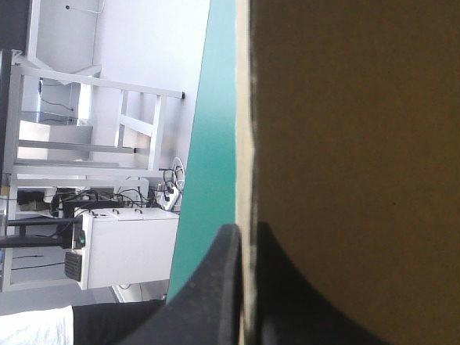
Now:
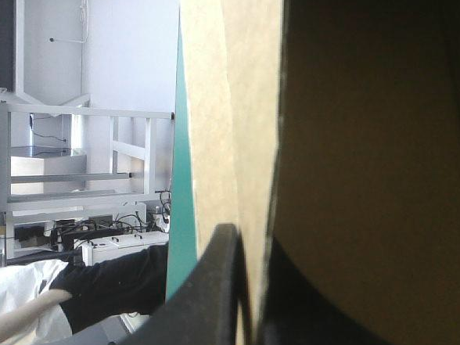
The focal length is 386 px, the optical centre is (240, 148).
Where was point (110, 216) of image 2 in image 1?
[112, 188]
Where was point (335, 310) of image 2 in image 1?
on the gripper
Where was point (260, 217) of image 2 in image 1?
moved
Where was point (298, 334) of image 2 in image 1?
on the gripper
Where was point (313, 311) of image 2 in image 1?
on the gripper
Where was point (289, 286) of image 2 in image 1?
on the gripper
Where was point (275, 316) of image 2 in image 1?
on the gripper
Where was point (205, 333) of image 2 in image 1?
on the gripper
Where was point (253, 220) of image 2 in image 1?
moved
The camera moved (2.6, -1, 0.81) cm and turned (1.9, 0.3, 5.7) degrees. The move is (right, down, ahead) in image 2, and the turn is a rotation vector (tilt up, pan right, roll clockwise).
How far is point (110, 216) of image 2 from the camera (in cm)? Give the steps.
Same point in image 1: (112, 188)
Lens distortion: small
With the camera's turn undone = (112, 188) rotated by (-1.9, -0.3, -5.7) degrees = (114, 214)
Shift in x = 114 - 110 = 4 px, too small to triangulate
Estimated depth ≈ 264.9 cm
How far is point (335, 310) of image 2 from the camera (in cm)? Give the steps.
Same point in image 1: it moves with the camera, so can't triangulate
Estimated depth ≈ 7.2 cm
